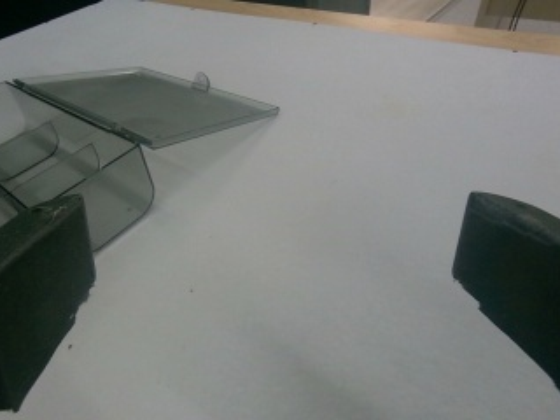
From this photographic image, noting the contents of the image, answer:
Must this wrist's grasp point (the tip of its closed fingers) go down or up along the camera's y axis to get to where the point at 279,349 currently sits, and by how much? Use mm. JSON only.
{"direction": "down", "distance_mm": 51}

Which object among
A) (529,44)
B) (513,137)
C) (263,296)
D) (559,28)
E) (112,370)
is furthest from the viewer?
(559,28)

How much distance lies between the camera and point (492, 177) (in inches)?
9.27

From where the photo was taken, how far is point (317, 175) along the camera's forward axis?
0.244 m

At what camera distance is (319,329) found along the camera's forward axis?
16.8 cm

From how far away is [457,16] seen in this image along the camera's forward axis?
7.409ft

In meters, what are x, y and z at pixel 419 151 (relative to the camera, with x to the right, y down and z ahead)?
(0.090, -0.038, 0.257)

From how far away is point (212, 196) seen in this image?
23.4 centimetres

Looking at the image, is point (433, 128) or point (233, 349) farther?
point (433, 128)

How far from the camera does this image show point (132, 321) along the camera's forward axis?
174mm

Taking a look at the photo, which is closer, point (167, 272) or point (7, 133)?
point (167, 272)

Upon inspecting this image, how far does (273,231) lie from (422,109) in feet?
0.534

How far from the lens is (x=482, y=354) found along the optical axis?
0.522ft

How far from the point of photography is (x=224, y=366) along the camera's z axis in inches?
6.20

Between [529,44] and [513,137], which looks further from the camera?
[529,44]

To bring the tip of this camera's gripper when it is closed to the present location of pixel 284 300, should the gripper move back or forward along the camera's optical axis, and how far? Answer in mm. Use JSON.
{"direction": "forward", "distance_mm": 67}

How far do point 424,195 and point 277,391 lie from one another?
5.48 inches

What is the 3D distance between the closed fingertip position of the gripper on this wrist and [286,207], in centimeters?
11.3

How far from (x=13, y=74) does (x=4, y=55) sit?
0.074m

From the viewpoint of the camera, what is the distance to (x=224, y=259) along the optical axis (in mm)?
198

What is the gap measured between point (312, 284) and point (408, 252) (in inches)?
2.06

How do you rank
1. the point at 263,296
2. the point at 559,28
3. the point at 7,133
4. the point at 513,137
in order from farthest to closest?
the point at 559,28 → the point at 7,133 → the point at 513,137 → the point at 263,296

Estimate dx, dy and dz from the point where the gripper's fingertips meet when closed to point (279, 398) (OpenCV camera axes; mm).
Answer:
(1, 65, 35)

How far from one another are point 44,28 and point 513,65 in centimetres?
57.3

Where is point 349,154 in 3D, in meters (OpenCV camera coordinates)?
(0.045, -0.037, 0.259)

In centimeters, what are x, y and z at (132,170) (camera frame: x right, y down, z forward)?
(-8.2, -2.2, 20.4)

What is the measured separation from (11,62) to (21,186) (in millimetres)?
278
